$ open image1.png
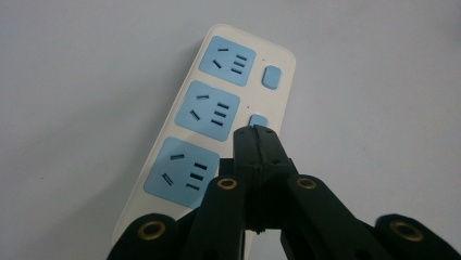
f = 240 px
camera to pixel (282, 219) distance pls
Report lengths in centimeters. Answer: I'd estimate 7.9 centimeters.
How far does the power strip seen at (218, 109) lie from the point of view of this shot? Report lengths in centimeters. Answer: 15.2 centimeters or so.
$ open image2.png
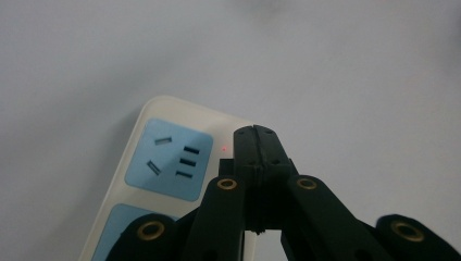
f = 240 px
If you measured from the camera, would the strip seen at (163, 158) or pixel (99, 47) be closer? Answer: Going with the strip seen at (163, 158).
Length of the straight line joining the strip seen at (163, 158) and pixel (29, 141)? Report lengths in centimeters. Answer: Around 7.9 centimeters, point to point.
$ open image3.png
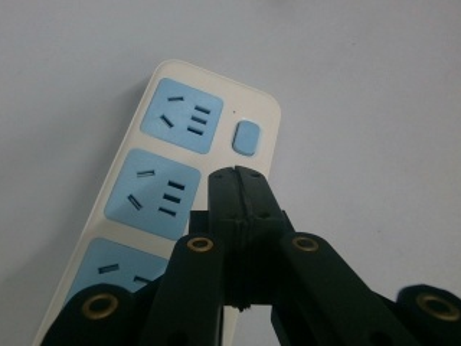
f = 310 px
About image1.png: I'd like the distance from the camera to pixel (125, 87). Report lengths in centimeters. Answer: It's roughly 17.6 centimeters from the lens.
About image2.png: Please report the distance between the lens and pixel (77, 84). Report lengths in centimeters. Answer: Estimated at 14.4 centimeters.
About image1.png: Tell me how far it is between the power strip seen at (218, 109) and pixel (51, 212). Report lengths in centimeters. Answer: That's roughly 11.8 centimeters.
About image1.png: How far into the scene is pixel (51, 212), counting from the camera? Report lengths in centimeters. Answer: That's 14.1 centimeters.
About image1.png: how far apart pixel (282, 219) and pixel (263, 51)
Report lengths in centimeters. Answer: About 13.2 centimeters.
